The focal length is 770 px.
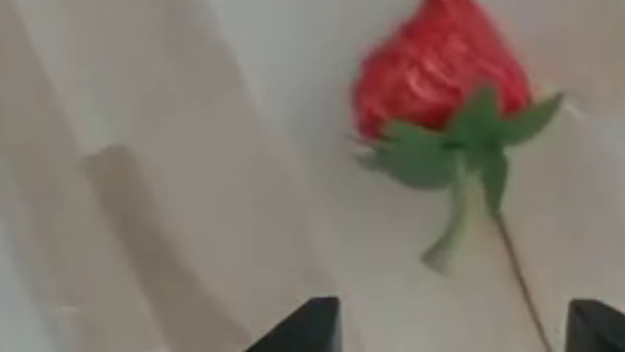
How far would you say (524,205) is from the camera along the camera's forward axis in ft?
0.507

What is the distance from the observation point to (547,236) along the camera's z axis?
0.504ft

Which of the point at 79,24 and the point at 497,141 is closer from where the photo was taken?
the point at 497,141

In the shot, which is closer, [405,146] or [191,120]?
[405,146]

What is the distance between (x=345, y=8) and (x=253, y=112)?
0.099 feet

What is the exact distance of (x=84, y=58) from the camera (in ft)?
0.594

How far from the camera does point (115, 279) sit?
0.186 metres

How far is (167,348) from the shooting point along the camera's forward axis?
0.184 metres

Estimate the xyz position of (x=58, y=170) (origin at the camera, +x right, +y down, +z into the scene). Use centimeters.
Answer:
(-5.8, -0.1, 18.7)

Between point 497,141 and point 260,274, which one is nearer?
point 497,141

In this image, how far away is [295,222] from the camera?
0.558 feet

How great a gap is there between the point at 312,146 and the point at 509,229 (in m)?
0.045

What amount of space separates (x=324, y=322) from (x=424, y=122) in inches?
1.81

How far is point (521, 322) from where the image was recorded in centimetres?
15.7

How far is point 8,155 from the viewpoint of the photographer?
19.0 centimetres

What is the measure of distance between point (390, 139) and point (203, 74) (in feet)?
0.187

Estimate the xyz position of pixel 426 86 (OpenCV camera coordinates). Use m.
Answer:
(0.019, -0.015, 0.130)

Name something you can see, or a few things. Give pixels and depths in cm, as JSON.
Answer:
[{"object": "strawberry", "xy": [440, 74], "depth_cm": 12.9}]
